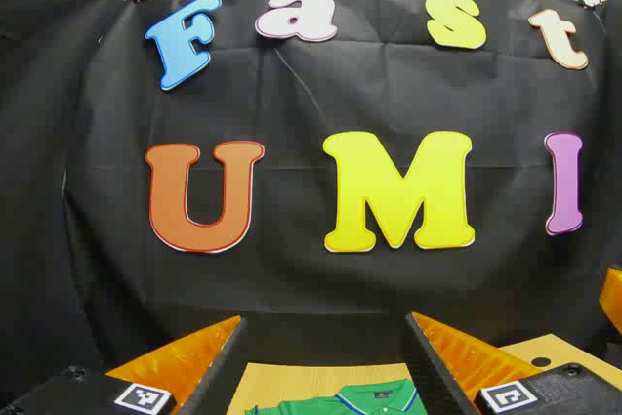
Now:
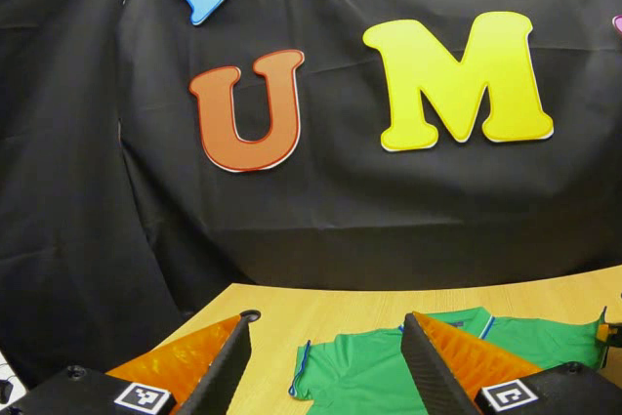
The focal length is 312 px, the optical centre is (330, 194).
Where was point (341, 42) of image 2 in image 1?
[301, 143]
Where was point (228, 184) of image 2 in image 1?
[170, 259]
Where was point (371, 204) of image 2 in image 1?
[307, 295]
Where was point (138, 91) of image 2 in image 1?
[94, 143]
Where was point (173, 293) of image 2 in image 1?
[100, 349]
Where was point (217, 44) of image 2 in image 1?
[181, 117]
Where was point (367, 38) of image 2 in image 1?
[326, 145]
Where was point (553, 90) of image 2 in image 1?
[478, 205]
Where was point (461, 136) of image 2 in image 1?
[395, 243]
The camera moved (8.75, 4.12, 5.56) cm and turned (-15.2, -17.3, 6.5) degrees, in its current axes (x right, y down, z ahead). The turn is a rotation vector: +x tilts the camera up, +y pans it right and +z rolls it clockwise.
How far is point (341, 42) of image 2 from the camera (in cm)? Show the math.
Match in image 1: (301, 143)
Lens distortion: too large to triangulate
Estimated depth ≈ 55.7 cm
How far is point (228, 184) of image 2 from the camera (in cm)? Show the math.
Match in image 1: (170, 259)
Lens distortion: too large to triangulate
Estimated depth ≈ 69.4 cm
